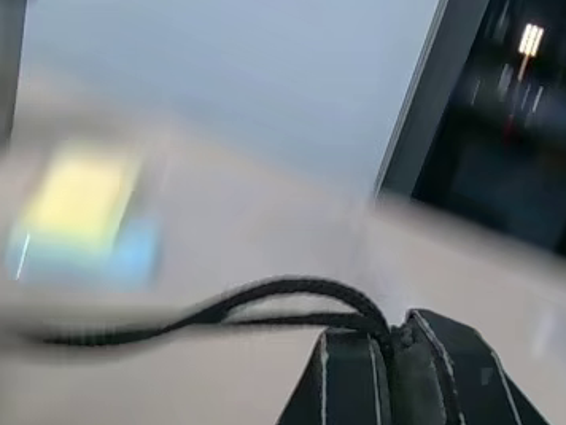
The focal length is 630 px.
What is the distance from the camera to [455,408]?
0.067 meters

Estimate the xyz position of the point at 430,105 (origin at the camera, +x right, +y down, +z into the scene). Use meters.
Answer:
(0.181, -0.129, 0.769)

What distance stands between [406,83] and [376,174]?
119 millimetres

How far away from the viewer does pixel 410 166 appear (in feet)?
2.601

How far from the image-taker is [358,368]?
0.075m

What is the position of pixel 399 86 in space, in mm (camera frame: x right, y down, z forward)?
(144, -153, 774)

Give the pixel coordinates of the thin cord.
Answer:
(220, 314)

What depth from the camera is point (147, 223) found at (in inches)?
15.48

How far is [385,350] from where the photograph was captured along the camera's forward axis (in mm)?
84

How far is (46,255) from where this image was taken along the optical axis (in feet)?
1.115

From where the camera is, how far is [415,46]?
0.766 metres

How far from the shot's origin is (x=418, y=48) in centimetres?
76.6
